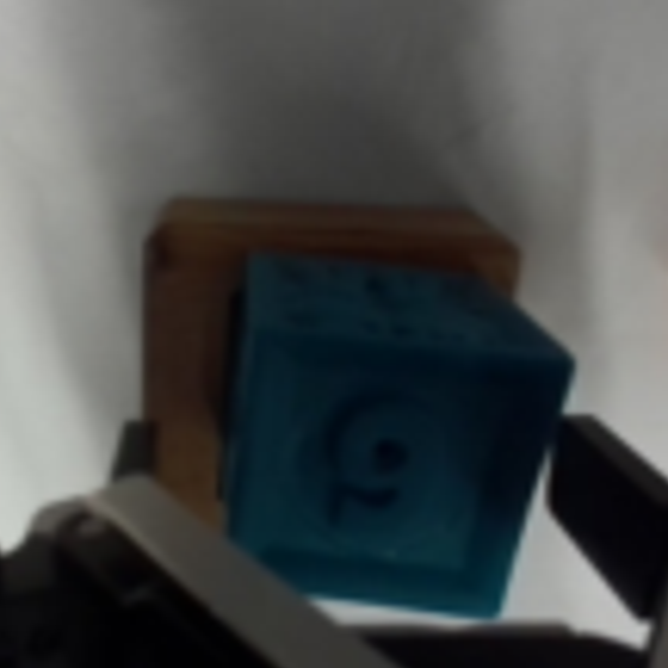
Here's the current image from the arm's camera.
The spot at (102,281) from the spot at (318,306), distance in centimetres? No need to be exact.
About 9 cm
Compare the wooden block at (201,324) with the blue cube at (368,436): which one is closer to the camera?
The blue cube
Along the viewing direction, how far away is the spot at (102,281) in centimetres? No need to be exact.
About 21 cm
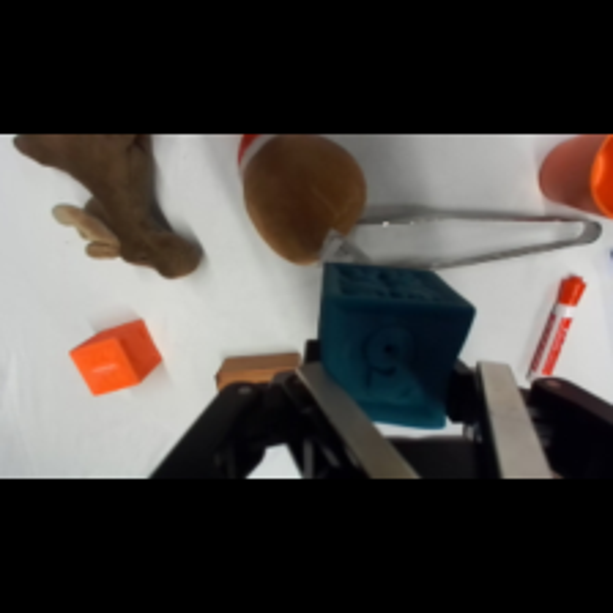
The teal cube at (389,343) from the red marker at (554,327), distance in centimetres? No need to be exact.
About 31 cm
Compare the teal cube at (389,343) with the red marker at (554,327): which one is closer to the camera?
The teal cube
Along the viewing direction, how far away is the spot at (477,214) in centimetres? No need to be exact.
About 32 cm
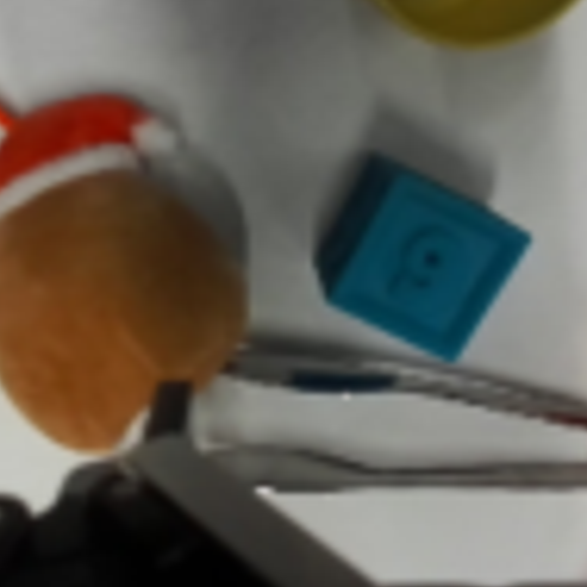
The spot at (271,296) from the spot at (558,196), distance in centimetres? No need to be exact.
About 13 cm
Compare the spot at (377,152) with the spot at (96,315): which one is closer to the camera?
The spot at (96,315)
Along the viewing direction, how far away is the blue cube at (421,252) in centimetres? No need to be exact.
About 28 cm
